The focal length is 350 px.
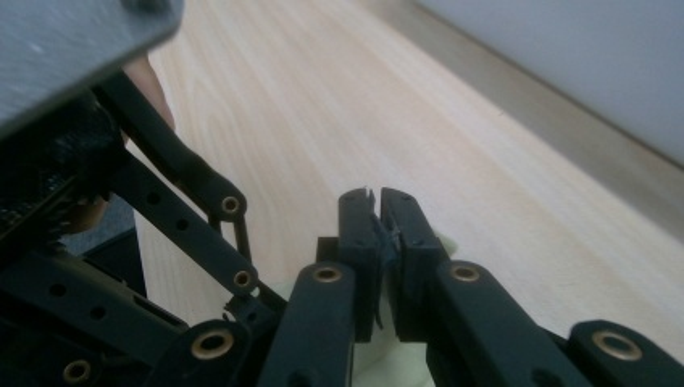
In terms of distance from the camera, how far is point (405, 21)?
270 millimetres

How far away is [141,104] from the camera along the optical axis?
0.093 m

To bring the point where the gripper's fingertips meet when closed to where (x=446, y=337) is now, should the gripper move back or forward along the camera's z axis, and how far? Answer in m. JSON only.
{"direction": "back", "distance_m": 0.053}

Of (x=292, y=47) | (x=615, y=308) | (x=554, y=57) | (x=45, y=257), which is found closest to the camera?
(x=45, y=257)

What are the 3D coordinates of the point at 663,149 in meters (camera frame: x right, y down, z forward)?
(0.149, -0.020, 0.161)

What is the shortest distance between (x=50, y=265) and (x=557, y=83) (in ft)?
0.771

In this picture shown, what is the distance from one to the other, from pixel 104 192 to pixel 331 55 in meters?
0.207

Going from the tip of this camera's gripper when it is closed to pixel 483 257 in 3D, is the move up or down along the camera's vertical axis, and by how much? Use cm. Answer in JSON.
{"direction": "down", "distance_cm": 2.2}

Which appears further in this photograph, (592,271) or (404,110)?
(404,110)

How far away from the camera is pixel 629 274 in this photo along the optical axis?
0.466 ft

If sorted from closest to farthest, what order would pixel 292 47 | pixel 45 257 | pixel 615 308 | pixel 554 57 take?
pixel 45 257 < pixel 615 308 < pixel 554 57 < pixel 292 47

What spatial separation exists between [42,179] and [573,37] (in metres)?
0.214

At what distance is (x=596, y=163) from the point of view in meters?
0.172

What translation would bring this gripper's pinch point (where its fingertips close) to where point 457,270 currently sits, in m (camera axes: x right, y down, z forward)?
(0.012, 0.007, -0.048)

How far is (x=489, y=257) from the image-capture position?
15.7 centimetres

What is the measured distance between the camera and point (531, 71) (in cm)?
20.9

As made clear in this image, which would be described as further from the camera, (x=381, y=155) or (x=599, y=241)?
(x=381, y=155)

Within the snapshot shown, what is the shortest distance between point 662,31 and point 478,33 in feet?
0.364

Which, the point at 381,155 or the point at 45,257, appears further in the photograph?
the point at 381,155

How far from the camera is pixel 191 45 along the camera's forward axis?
0.311 metres

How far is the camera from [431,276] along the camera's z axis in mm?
65

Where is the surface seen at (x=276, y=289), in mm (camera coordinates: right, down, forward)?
(-31, 46, 168)

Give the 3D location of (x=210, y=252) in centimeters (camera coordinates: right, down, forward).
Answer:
(-3.9, 1.8, 10.4)

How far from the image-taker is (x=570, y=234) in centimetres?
15.6

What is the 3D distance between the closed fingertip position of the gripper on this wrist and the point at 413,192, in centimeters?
7.7

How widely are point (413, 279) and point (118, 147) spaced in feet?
0.264

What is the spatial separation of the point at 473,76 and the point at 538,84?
3.7 cm
